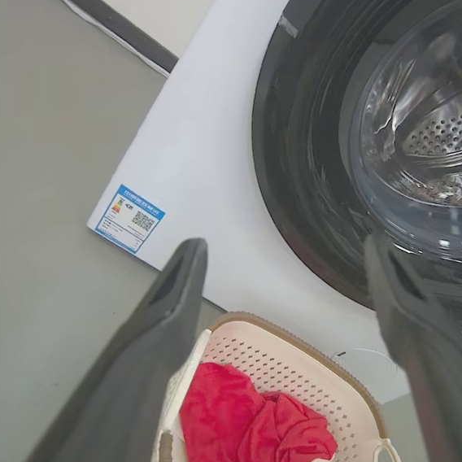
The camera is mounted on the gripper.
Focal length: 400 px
Q: Teleop here, how wide is the blue-edged label at (x=132, y=216) so I can set the jaws? Give it in mm.
A: I'd put it at 67 millimetres.
Q: Using depth, how far is the blue-edged label at (x=132, y=216) from the white appliance at (x=183, y=194)? Give it in mm.
A: Roughly 95 millimetres in a straight line.
Q: Depth of the white appliance at (x=183, y=194) from the viewer? Give it in mm.
A: About 516 millimetres from the camera.
